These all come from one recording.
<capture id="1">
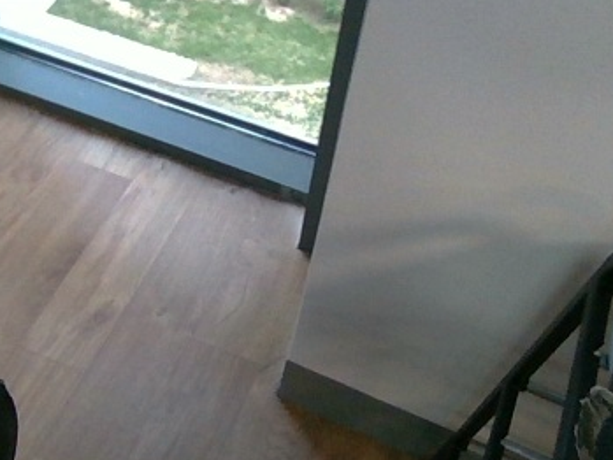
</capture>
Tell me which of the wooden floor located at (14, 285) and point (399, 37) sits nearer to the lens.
Of the wooden floor located at (14, 285) and point (399, 37), the lower depth value goes to point (399, 37).
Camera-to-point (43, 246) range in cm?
Along the camera's viewing axis, point (43, 246) is 98.1 cm out.
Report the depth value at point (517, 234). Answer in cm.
Point (517, 234) appears at a camera distance of 50.5 cm.
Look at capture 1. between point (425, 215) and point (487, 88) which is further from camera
Out of point (425, 215) and point (487, 88), the one further from the camera is point (425, 215).
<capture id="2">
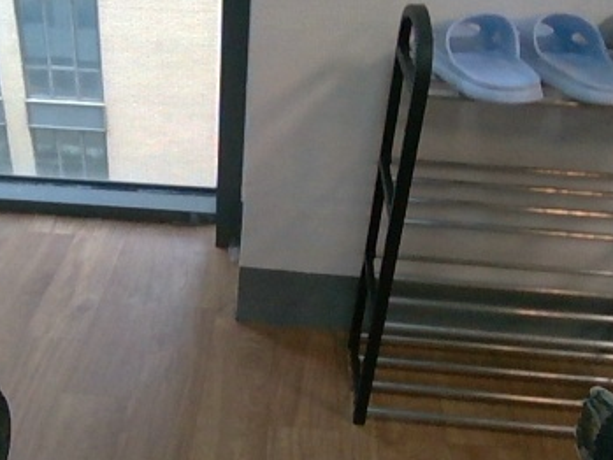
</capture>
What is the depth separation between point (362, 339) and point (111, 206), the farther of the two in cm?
Taking point (362, 339) as the reference, point (111, 206) is farther away by 29.4 cm.
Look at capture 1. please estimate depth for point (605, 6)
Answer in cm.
The image puts point (605, 6) at a depth of 36.6 cm.
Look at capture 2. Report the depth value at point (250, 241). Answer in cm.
The range from the camera to point (250, 241) is 109.7 cm.
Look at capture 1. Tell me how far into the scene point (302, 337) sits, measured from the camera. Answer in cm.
Looking through the camera, point (302, 337) is about 74.0 cm away.
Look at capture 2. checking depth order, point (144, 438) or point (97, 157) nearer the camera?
Weighing point (144, 438) against point (97, 157) for camera distance, the nearer is point (144, 438).
